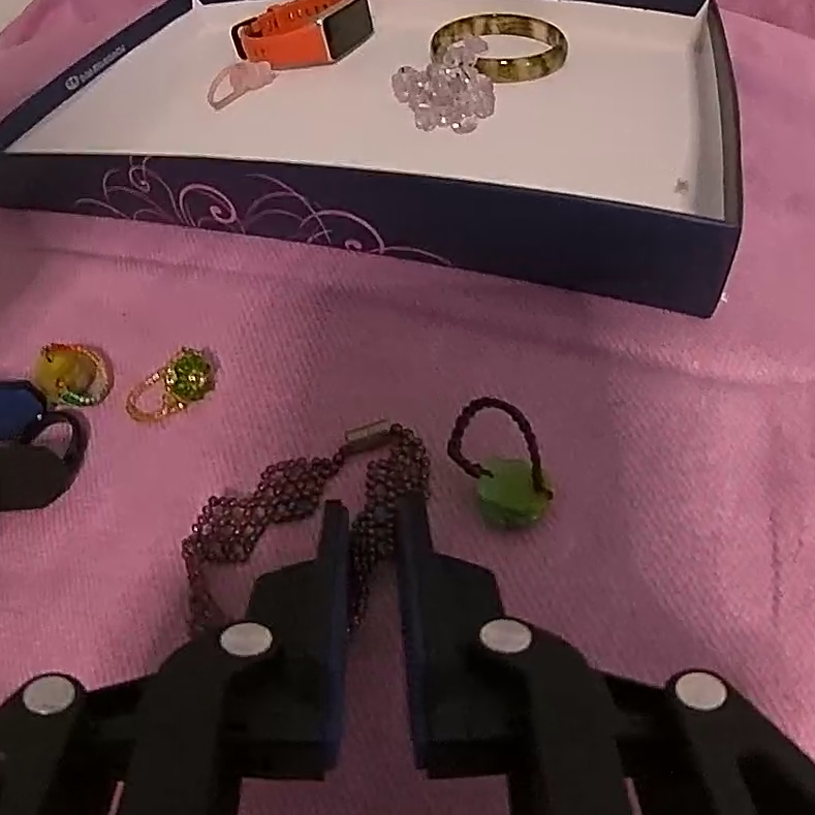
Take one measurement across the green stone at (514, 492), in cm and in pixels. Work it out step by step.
Physical size ≈ 1.5 cm
Edge pixels: (514, 459), (514, 529)
Apparent size = 529 - 459 = 70 px
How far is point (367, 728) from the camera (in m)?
0.10
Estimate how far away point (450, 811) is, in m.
0.09
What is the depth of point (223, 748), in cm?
5.9
